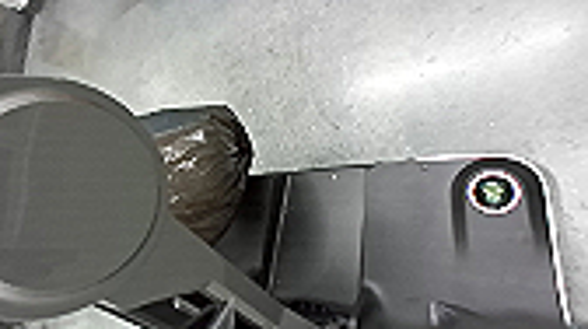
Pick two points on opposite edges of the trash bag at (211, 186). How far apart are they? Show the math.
Actual size ≈ 19.5 cm
Edge pixels: (196, 109), (221, 232)
Apparent size = √((221 - 196)² + (232 - 109)²) = 126 px
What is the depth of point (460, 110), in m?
0.703
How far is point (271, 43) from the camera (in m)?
1.058
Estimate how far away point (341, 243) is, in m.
0.534
